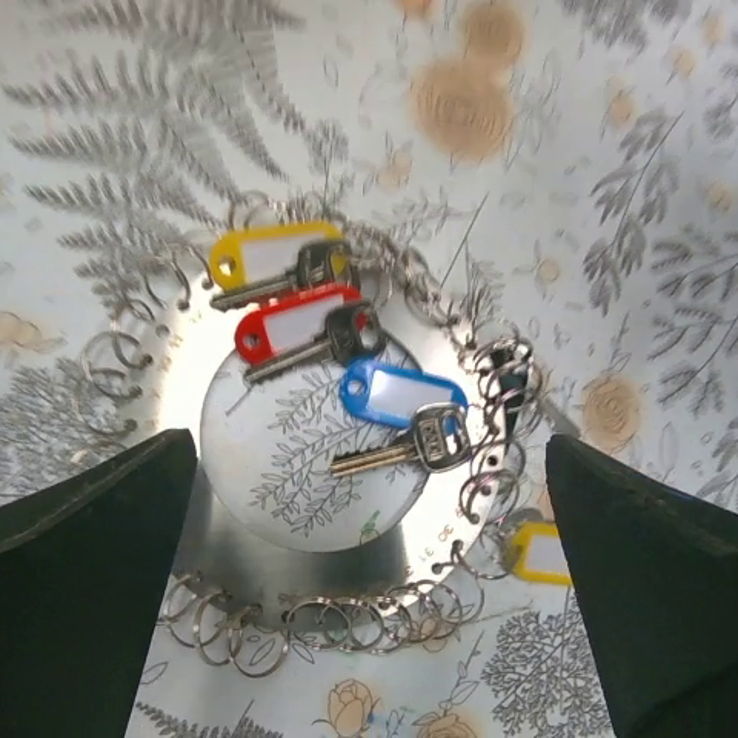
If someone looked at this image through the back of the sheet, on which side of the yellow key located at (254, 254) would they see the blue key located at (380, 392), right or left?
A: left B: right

A: left

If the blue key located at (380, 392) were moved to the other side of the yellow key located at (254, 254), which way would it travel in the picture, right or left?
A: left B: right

A: left

